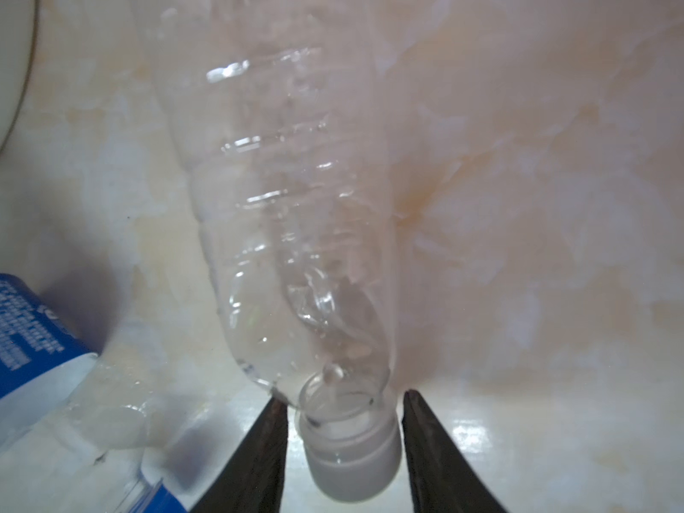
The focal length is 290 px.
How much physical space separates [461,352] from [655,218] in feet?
0.251

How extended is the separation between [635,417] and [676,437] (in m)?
0.014

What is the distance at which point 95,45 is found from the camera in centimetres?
11.4

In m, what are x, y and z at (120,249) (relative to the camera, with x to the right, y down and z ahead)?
(-0.093, -0.003, 0.122)

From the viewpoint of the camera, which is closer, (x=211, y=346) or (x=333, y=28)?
(x=333, y=28)

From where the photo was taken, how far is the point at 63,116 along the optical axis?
11.9cm

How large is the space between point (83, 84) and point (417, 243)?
0.148 metres

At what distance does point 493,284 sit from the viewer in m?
0.104

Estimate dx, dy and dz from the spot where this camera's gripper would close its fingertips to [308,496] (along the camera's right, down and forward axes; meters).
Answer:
(-0.013, 0.046, 0.027)

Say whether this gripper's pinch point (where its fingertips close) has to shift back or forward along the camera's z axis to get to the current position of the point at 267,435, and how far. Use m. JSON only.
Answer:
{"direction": "back", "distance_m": 0.020}

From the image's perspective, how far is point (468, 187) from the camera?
0.332 ft

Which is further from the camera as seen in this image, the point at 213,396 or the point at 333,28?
the point at 213,396

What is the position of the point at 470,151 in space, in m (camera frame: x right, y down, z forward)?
(0.046, -0.035, 0.100)

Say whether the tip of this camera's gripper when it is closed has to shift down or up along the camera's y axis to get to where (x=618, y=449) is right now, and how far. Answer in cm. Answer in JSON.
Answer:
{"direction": "down", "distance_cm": 1.8}

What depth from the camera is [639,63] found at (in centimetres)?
9.0

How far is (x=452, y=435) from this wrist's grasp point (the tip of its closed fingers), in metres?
0.048

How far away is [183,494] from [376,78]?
0.592 ft

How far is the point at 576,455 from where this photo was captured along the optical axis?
10.7 centimetres

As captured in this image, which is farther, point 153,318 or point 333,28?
point 153,318

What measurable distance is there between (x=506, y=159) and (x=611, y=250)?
0.046m

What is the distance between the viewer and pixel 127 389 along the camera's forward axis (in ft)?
0.423

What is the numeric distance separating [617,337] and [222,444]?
0.156m

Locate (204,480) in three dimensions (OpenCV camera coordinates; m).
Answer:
(-0.059, 0.090, 0.129)

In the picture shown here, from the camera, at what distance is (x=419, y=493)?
0.081 meters

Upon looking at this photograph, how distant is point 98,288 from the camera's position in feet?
0.413
